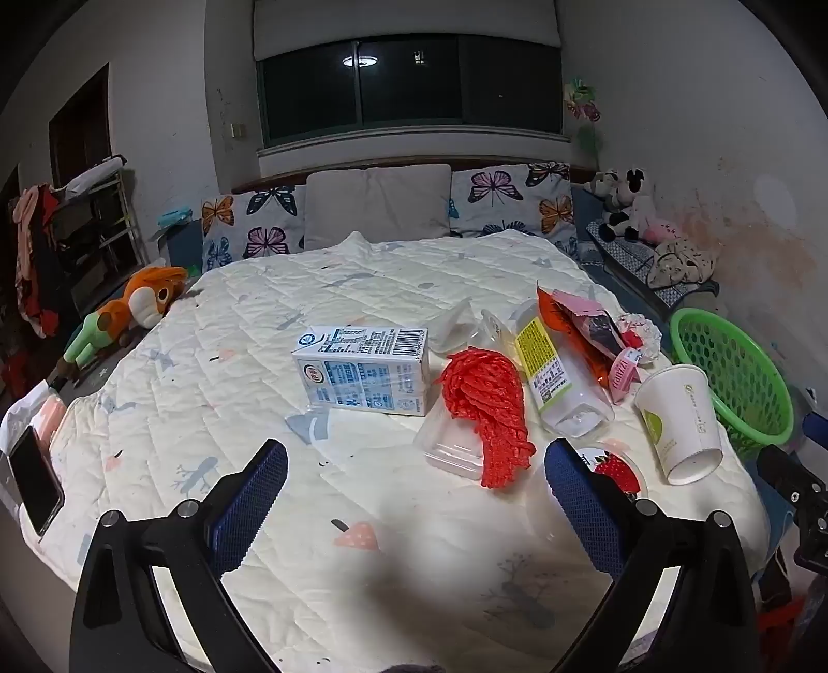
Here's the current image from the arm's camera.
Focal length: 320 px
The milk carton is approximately 2.7 inches in width.
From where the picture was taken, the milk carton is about 9.4 inches away.
